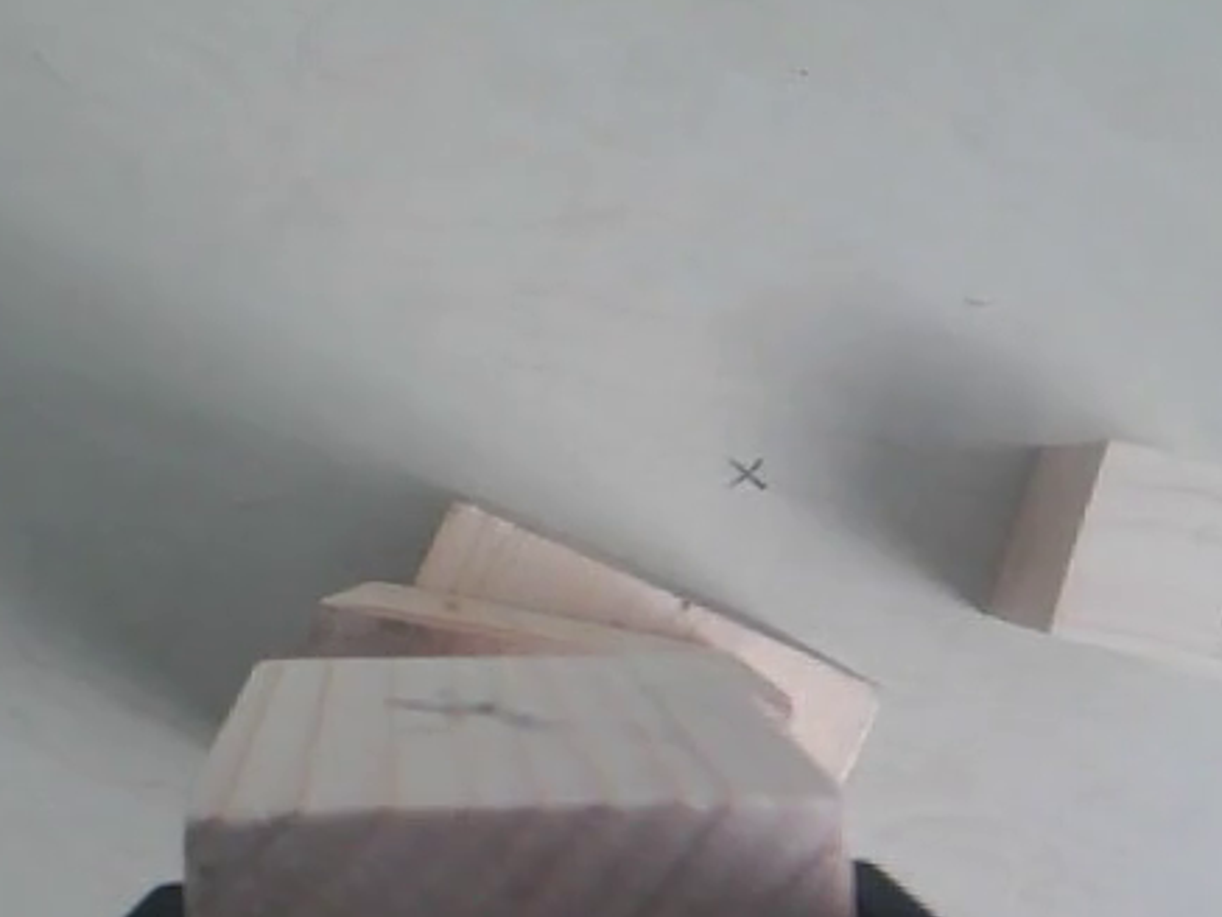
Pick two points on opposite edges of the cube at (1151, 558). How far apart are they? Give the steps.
Actual size ≈ 3.9 cm
Edge pixels: (1127, 654), (1179, 456)
Apparent size = sqrt((1179 - 1127)^2 + (654 - 456)^2) = 205 px
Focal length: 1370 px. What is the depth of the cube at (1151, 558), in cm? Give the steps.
Depth = focal length * actual size / apparent size = 1370 * 3.9 / 205 = 26.1 cm
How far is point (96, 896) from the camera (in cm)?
31.8
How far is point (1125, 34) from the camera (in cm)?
29.7
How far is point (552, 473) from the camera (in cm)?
30.7
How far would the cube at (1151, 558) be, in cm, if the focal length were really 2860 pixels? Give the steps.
Depth = focal length * actual size / apparent size = 2860 * 3.9 / 205 = 54.4 cm
